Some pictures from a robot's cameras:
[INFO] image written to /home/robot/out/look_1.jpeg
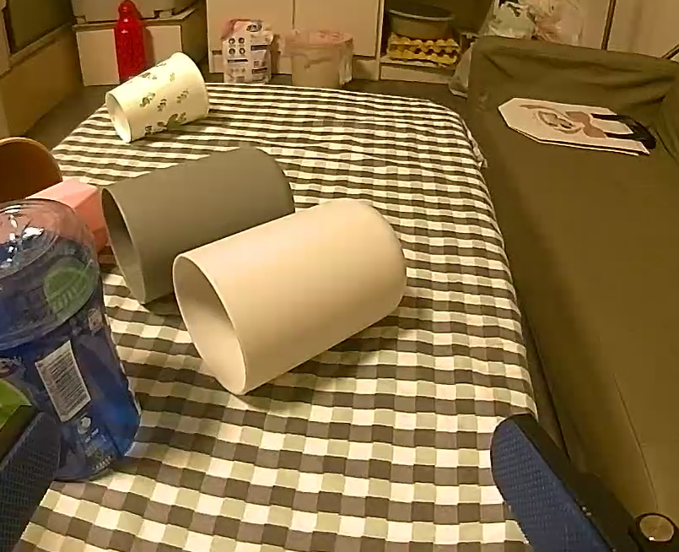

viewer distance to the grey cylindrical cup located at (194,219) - 10.4 inches
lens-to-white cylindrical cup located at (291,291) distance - 8.8 inches
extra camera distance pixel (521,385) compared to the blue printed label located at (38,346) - 4.3 inches
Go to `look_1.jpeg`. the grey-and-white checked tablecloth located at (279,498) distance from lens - 8.1 inches
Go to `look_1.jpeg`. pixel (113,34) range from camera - 69.8 inches
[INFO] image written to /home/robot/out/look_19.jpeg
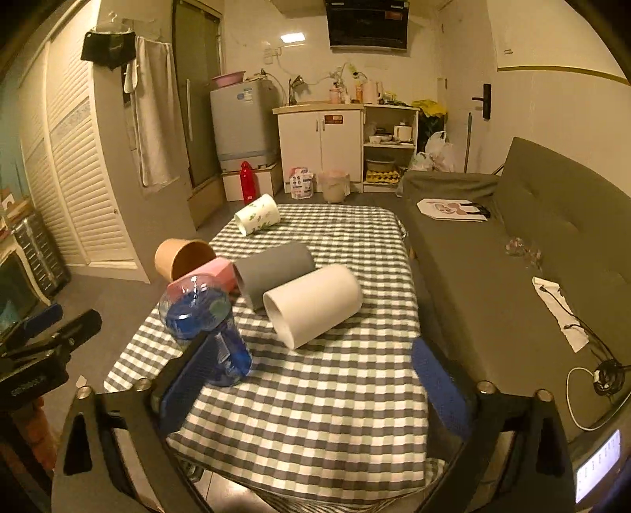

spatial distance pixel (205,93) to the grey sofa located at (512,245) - 93.0 inches
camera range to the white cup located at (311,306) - 9.8 inches
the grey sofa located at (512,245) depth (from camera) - 27.4 inches
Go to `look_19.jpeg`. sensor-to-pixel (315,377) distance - 9.5 inches
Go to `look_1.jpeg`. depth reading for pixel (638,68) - 42.3 inches
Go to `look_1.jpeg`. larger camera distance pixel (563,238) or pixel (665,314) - pixel (563,238)
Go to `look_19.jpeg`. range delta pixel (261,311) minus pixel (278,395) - 4.1 inches
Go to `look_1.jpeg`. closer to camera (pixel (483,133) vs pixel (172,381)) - pixel (172,381)
